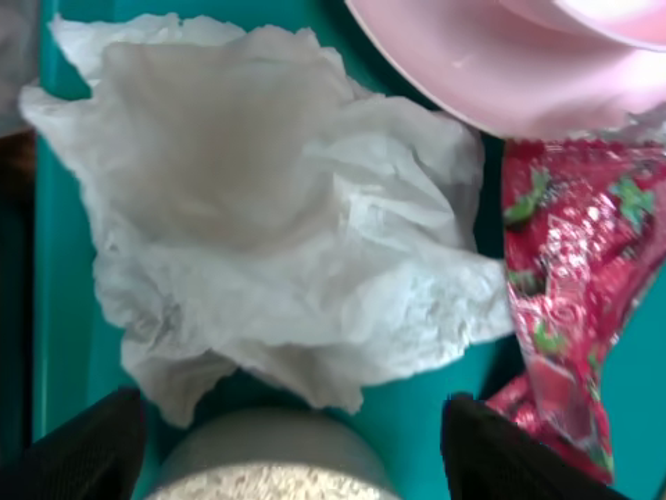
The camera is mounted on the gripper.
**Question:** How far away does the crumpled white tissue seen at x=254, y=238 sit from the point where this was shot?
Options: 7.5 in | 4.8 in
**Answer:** 4.8 in

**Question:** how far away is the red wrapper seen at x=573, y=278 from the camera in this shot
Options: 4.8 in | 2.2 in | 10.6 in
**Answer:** 4.8 in

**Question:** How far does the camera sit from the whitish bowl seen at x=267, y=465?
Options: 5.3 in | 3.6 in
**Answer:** 5.3 in

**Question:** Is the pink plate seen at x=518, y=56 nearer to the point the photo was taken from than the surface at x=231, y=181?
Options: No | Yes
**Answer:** No

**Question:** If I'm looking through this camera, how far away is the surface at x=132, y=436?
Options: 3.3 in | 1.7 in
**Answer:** 3.3 in

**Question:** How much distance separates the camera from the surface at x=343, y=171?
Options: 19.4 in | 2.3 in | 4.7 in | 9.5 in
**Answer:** 4.7 in

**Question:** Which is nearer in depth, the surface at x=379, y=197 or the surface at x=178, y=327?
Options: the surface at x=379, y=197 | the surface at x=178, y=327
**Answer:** the surface at x=379, y=197

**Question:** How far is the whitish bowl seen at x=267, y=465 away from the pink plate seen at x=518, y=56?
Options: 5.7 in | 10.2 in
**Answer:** 5.7 in

